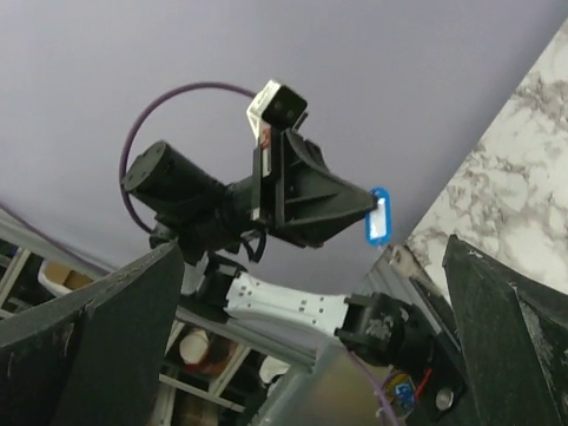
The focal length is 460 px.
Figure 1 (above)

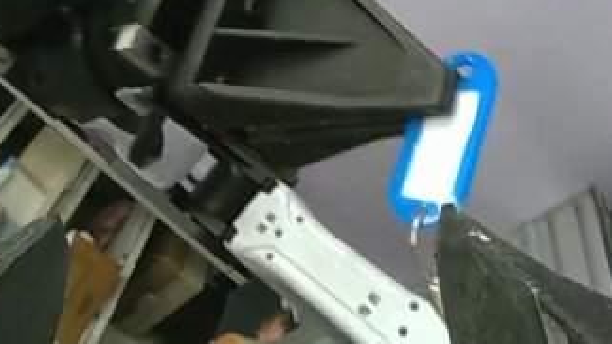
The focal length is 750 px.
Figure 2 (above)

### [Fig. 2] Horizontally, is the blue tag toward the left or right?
right

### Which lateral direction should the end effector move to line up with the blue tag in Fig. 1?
right

